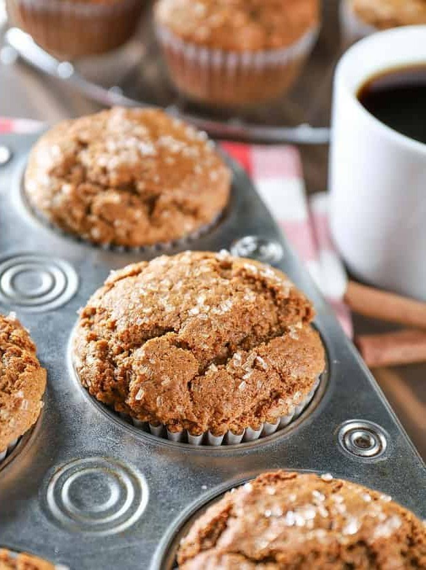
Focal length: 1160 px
The circular embossed ring on tin at [96, 496] is roughly 0.03 m across.
In reality, the gingerbread muffin at [198, 345] is 0.07 m wide.
The circular embossed ring on tin at [96, 496] and the white paper muffin liner at [227, 435] sit about 0.04 m from each other.
